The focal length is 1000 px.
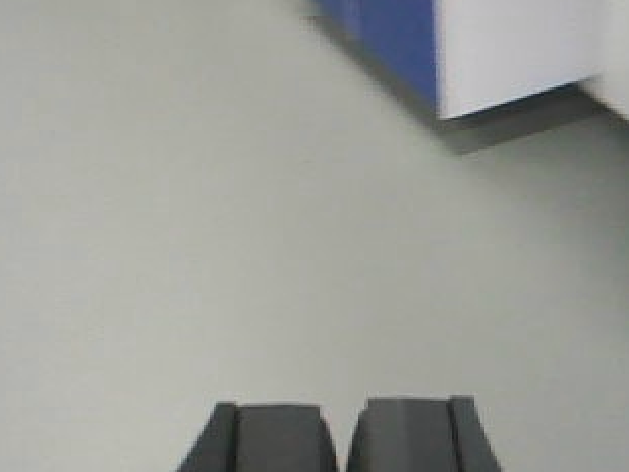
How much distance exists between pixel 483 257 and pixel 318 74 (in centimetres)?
73.1

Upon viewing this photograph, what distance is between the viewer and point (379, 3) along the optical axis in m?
1.884

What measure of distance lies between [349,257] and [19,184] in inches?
26.92

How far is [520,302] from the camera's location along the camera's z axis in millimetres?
1478

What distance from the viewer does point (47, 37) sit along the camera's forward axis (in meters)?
2.427

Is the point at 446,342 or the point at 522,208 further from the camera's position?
the point at 522,208

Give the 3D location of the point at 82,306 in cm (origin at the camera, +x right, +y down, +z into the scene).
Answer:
(-36.2, 10.9, 158.5)

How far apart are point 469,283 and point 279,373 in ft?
1.076

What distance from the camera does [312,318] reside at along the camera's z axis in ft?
4.937

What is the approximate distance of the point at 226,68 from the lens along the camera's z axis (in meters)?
2.213

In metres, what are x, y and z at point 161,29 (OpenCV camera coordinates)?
(-0.366, -0.496, 2.410)

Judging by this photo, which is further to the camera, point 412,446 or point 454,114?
point 454,114

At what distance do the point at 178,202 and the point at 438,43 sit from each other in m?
0.535

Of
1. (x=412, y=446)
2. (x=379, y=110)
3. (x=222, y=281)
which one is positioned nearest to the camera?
(x=412, y=446)

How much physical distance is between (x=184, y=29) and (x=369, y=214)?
36.47 inches

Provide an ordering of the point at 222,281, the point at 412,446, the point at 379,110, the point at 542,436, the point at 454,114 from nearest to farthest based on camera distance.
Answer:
the point at 412,446, the point at 542,436, the point at 222,281, the point at 454,114, the point at 379,110

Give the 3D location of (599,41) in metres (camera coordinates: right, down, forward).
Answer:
(0.513, -0.351, 1.795)

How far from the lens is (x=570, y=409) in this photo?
4.266 ft

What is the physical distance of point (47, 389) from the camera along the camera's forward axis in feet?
4.726

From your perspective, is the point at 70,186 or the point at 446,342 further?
the point at 70,186

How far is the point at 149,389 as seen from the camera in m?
1.418

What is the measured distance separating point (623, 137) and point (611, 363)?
60.7cm

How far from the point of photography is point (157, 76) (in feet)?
7.239
